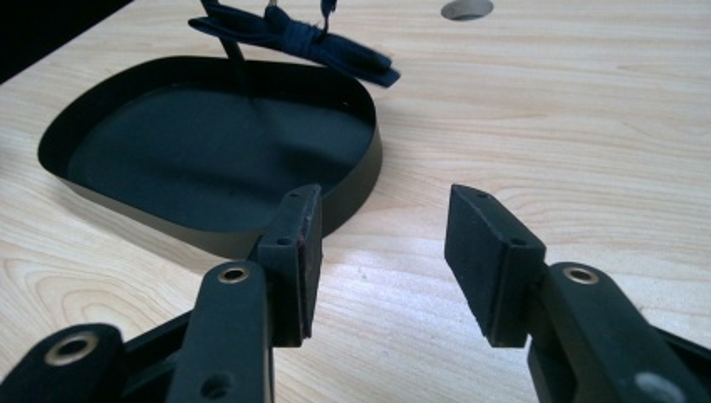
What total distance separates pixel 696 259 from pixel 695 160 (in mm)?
66

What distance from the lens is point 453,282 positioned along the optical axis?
0.593 ft

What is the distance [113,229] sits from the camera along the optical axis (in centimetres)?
25.4

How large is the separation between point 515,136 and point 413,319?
0.14 m

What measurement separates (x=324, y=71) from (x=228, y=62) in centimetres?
9.9

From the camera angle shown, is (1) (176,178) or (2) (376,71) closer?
(2) (376,71)

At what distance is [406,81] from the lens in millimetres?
296

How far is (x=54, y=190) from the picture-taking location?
300 millimetres

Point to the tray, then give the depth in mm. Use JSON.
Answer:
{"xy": [369, 160], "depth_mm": 213}

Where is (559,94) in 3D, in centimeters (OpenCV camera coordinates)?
(14.2, -7.4, 25.1)

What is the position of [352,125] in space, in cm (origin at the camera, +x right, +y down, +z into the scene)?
(-0.1, -5.6, 27.0)

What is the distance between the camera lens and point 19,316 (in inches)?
8.73

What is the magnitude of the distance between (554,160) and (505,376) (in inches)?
5.14

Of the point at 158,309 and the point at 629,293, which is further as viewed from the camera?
the point at 158,309

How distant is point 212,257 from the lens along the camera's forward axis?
0.22 metres

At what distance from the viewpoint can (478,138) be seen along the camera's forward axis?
24.0 centimetres

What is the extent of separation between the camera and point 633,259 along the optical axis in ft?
0.56
